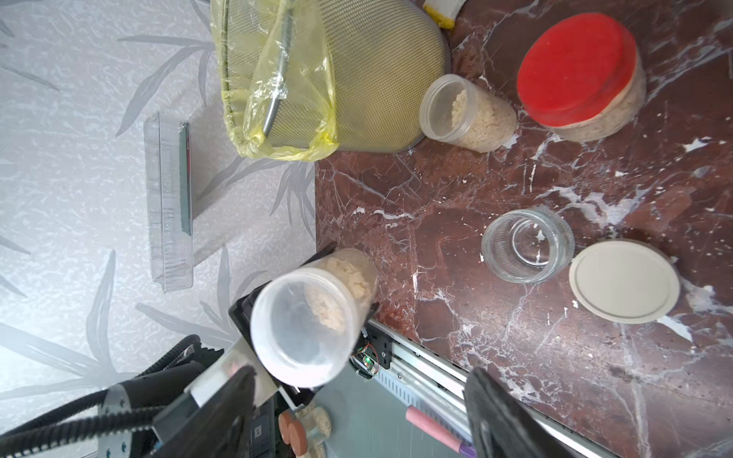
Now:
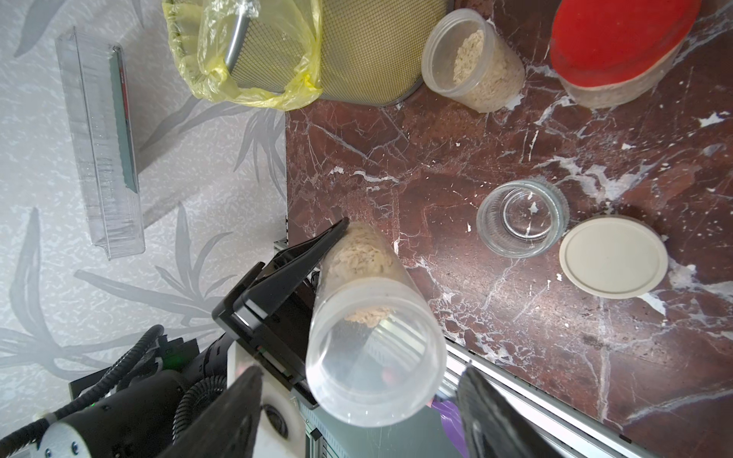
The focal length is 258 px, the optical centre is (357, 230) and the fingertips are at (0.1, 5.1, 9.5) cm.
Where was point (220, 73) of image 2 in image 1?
[259, 138]
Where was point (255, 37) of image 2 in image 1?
[285, 111]
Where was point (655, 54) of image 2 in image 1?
[606, 95]
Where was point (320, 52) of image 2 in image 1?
[335, 116]
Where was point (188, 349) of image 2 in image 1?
[216, 355]
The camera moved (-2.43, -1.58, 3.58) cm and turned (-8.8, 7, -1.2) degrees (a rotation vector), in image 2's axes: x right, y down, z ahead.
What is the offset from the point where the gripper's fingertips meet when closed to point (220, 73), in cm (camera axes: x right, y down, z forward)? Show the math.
In image 1: (259, 138)
Lens distortion: small
With the camera's turn undone = (259, 138) rotated by (8.8, -7, 1.2) degrees = (215, 80)
Parallax in y = 80 − 73 = 7 px, too small to triangulate
Depth by eye ≈ 22.2 cm
Right of the camera ≈ -11.8 cm
Down from the camera ≈ -12.6 cm
Offset = (right, down, depth) − fingertips = (-11.8, -12.6, 22.2) − (0.1, 5.1, 9.5) = (-11.9, -17.7, 12.7) cm
Is that point where the fingertips would close? no
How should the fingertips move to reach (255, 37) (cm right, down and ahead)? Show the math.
In image 1: (285, 111)
Lens distortion: small, but non-square pixels can throw off triangulation
Depth by eye ≈ 20.8 cm
Right of the camera ≈ -8.3 cm
Down from the camera ≈ -14.5 cm
Offset = (right, down, depth) − fingertips = (-8.3, -14.5, 20.8) − (0.1, 5.1, 9.5) = (-8.4, -19.6, 11.3) cm
Is that point where the fingertips would close? no
